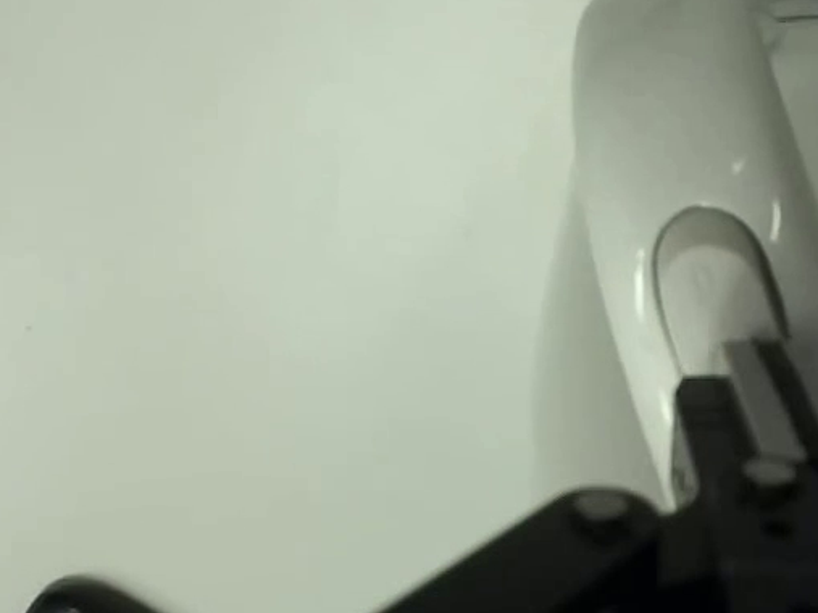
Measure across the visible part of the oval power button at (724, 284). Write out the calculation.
Actual size ≈ 1.8 cm
Endpoints: (658, 305), (770, 271)
Size in pixels = sqrt((770 - 658)^2 + (305 - 271)^2) = 117 px
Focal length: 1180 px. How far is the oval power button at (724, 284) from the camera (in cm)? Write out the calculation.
Depth = focal length * actual size / size in pixels = 1180 * 1.8 / 117 = 18.2 cm
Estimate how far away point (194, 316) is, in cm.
46.0
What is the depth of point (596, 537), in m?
0.116
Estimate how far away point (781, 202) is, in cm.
18.7
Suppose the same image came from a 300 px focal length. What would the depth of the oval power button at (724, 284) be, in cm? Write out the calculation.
Depth = focal length * actual size / size in pixels = 300 * 1.8 / 117 = 4.6 cm
